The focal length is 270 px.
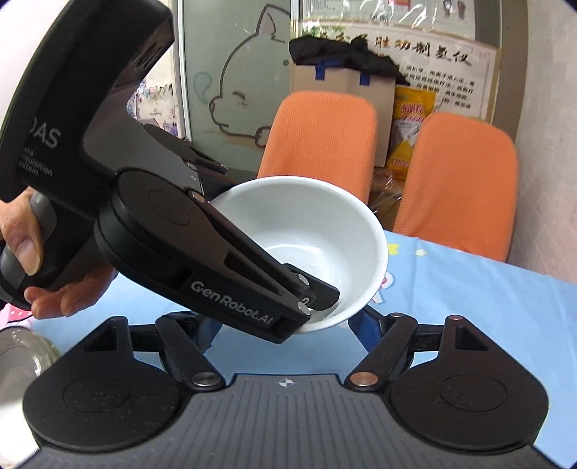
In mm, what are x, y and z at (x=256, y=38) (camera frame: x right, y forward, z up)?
(-163, 1126, 1031)

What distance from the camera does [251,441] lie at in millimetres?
38

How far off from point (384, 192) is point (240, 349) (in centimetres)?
90.1

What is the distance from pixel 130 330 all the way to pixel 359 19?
4.321ft

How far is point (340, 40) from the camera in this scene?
0.963m

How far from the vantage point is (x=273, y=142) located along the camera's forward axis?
2.791 ft

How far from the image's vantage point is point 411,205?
731mm

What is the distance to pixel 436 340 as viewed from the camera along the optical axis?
0.080 metres

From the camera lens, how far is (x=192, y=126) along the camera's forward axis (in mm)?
1606

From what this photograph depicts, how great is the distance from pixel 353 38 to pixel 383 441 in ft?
4.197

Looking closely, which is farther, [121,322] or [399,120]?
[399,120]

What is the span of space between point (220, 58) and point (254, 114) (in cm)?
41.1

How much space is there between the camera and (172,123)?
1.662 m

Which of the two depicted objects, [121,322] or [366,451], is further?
[121,322]

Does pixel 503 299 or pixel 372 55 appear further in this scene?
pixel 372 55

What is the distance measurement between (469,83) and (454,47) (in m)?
0.171

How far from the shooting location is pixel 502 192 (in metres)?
0.608

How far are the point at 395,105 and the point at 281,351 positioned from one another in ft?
3.516

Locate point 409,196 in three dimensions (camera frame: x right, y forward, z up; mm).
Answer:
(357, 728, 116)

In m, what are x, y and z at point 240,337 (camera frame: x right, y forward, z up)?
(-0.044, 0.237, -0.095)

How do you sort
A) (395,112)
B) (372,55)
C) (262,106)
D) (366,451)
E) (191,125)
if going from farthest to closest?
(191,125) → (262,106) → (395,112) → (372,55) → (366,451)

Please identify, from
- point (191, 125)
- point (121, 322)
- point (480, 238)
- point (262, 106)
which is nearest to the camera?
point (121, 322)

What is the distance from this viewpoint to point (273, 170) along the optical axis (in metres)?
0.874
